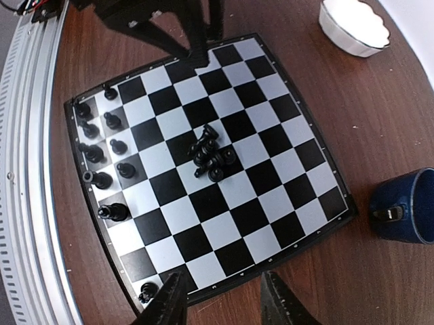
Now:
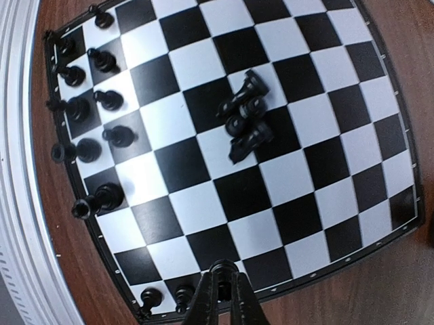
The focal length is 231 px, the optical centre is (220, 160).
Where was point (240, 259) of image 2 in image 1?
[212, 250]
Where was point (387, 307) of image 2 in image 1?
[352, 293]
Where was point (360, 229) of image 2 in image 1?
[299, 221]
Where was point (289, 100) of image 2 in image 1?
[233, 140]
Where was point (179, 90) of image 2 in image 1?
[163, 140]
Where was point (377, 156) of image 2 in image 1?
[301, 169]
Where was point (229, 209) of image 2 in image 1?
[201, 214]
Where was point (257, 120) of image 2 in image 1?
[212, 153]
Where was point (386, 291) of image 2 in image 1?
[345, 277]
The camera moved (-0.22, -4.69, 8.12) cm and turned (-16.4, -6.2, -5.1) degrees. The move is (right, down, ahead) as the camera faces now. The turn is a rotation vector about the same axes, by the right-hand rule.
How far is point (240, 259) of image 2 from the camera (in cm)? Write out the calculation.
In image 1: (212, 250)
Lens distortion: too large to triangulate
Depth ≈ 15.6 cm
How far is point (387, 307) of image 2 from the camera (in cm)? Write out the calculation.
In image 1: (352, 293)
Lens distortion: too large to triangulate
Depth ≈ 17.5 cm
